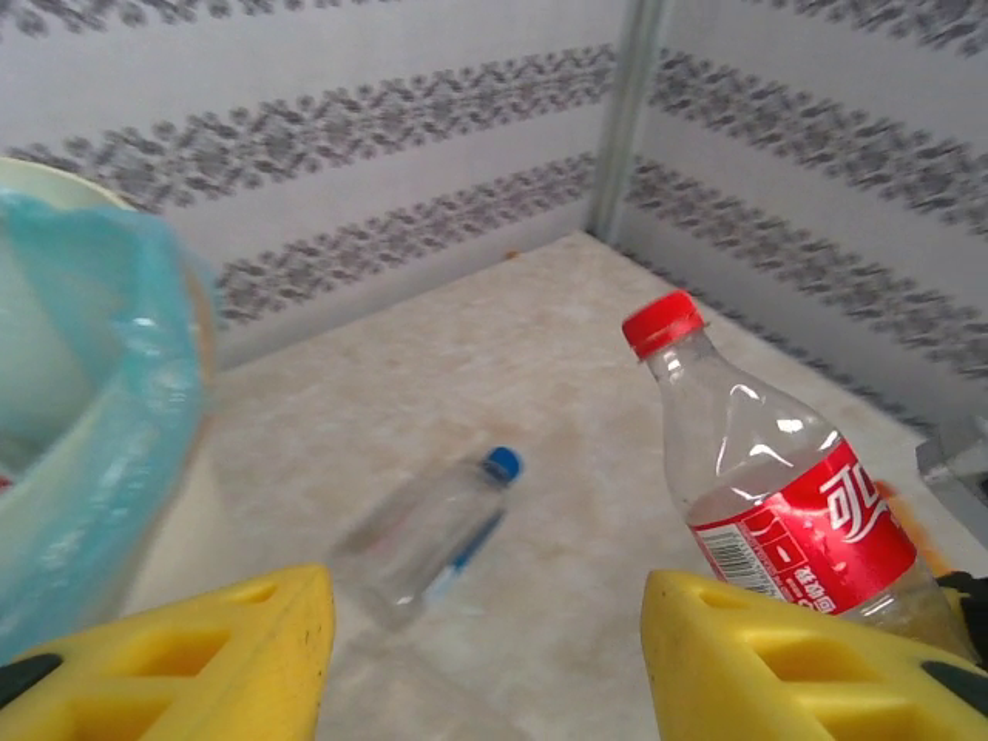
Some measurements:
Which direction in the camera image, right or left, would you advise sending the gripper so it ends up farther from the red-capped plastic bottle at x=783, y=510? Left.
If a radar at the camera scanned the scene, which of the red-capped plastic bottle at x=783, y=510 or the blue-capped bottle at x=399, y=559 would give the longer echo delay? The blue-capped bottle.
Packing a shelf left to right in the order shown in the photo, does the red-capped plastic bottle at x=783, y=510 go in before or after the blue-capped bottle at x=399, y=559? After.
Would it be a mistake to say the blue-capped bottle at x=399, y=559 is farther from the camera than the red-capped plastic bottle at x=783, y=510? No.
